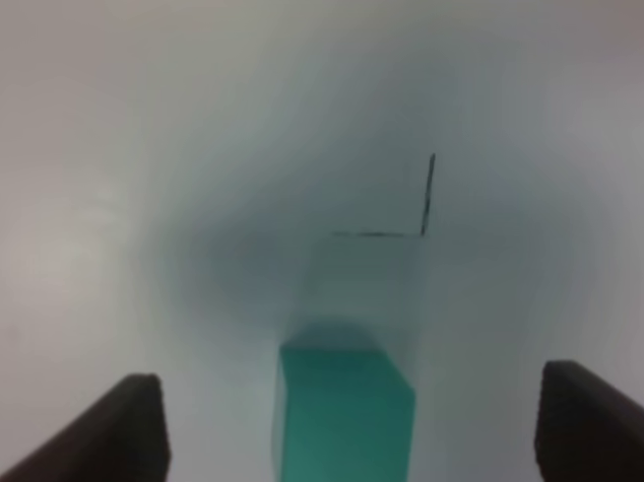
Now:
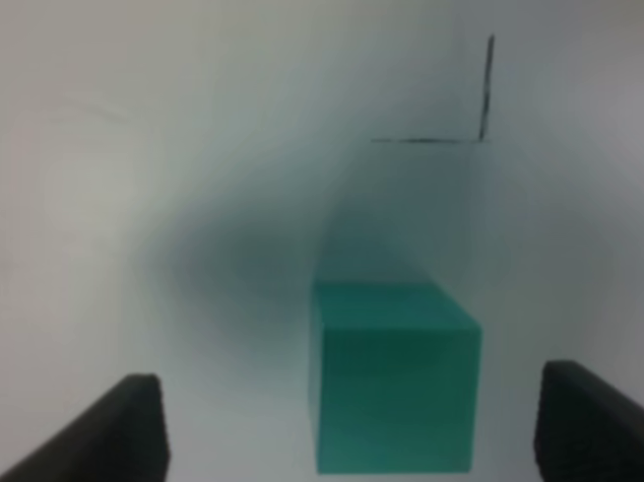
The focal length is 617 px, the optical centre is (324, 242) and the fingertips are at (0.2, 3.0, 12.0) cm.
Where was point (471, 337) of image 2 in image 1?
[407, 399]
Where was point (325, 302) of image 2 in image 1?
[290, 367]
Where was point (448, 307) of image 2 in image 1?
[390, 374]
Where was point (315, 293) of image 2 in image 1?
[281, 357]
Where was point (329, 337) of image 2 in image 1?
[293, 399]
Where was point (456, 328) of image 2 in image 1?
[395, 392]
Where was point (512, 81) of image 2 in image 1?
[448, 190]
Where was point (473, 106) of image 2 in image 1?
[416, 208]
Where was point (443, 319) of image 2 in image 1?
[385, 384]
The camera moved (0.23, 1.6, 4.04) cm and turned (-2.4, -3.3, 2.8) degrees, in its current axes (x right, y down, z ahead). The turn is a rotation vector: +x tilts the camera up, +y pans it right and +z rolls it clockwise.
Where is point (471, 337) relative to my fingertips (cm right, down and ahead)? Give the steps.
In image 1: (407, 399)
Lens distortion: small
Corrected for the turn = (407, 399) rotated by (2.4, 3.3, -2.8) degrees = (449, 368)
Shift in y = 368 − 337 = 31 px
Pixels from centre = 368 − 242 = 126 px
Depth = (focal length × move down − pixels from centre × move ahead) ÷ shift = (617 × 1.6 − 126 × 4.04) ÷ 31 = (987.2 − 509.04) ÷ 31 = 478.16 ÷ 31 = 15.4 cm
Right of the camera = (x − centre x) × depth ÷ focal length = (471 − 324) × 15.4 ÷ 617 = 3.7 cm
Down from the camera = (y − centre y) × depth ÷ focal length = (337 − 242) × 15.4 ÷ 617 = 2.4 cm
Offset = (right, down, depth) − fingertips = (3.7, 2.4, 15.4) − (0.2, 3.0, 12.0) = (3.5, -0.6, 3.4) cm
If I closed now, would that point be between the fingertips? no
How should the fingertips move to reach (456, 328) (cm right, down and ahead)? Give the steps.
In image 1: (395, 392)
Lens distortion: small
Corrected for the turn = (395, 392) rotated by (2.4, 3.3, -2.8) degrees = (437, 362)
Shift in y = 362 − 328 = 34 px
Pixels from centre = 362 − 242 = 120 px
Depth = (focal length × move down − pixels from centre × move ahead) ÷ shift = (617 × 1.6 − 120 × 4.04) ÷ 34 = (987.2 − 484.8) ÷ 34 = 502.4 ÷ 34 = 14.8 cm
Right of the camera = (x − centre x) × depth ÷ focal length = (456 − 324) × 14.8 ÷ 617 = 3.2 cm
Down from the camera = (y − centre y) × depth ÷ focal length = (328 − 242) × 14.8 ÷ 617 = 2.1 cm
Offset = (right, down, depth) − fingertips = (3.2, 2.1, 14.8) − (0.2, 3.0, 12.0) = (3.0, -0.9, 2.8) cm
If I closed now, would that point be between the fingertips? no
